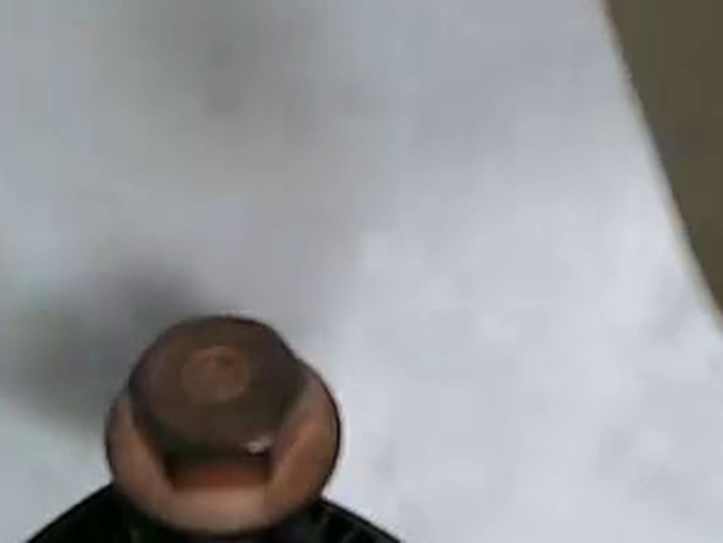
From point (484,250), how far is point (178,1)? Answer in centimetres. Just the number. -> 3.6
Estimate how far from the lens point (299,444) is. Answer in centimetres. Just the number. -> 9.6
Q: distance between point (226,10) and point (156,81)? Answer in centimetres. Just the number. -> 0.9
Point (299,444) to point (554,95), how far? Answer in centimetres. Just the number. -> 3.7
